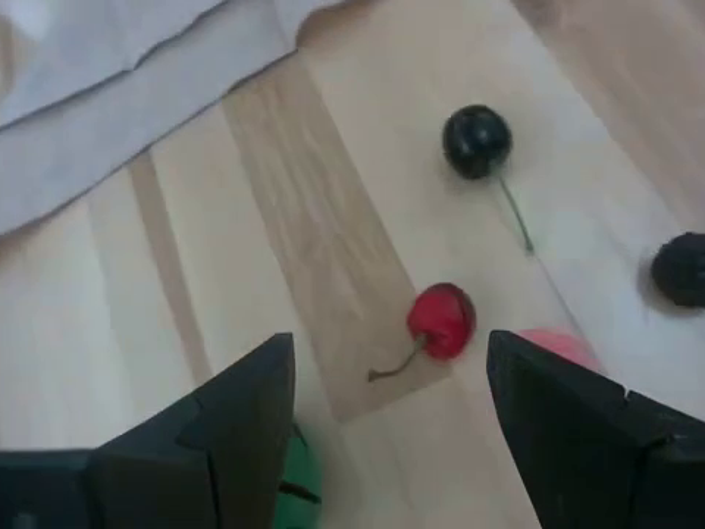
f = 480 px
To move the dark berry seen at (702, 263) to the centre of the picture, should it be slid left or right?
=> Left.
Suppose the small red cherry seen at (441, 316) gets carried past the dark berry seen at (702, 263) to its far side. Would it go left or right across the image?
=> Right.
